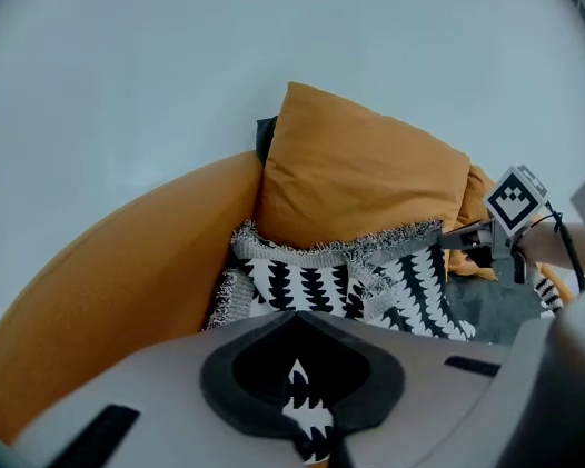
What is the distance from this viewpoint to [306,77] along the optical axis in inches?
14.26

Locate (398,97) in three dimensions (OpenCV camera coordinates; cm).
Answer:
(30.9, -39.8, 35.6)

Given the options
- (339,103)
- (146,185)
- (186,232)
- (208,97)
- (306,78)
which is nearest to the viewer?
(186,232)

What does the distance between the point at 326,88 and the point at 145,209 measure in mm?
512

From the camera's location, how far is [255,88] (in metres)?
0.388

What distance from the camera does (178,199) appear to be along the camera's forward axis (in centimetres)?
17.0

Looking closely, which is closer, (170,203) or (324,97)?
(170,203)

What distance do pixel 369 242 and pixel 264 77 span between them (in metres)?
0.520

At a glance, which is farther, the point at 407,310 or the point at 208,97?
the point at 208,97

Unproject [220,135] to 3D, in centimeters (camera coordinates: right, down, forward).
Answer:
(-23.0, -31.6, 46.7)

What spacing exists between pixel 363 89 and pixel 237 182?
44.4 cm

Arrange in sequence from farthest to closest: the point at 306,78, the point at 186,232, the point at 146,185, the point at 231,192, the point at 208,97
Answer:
the point at 146,185
the point at 208,97
the point at 306,78
the point at 231,192
the point at 186,232

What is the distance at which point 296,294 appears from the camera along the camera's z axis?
9.76 inches

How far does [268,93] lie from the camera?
0.396m

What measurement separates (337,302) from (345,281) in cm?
4.7

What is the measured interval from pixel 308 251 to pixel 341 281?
8.6 cm

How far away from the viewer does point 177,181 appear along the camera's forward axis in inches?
7.68

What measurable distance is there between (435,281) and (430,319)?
0.072m

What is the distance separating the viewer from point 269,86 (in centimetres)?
38.3

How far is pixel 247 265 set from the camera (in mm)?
234

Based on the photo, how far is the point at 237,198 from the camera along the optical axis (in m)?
0.257

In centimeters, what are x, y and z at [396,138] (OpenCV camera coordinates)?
(21.1, -19.4, 28.0)

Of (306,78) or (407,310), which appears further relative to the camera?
(306,78)
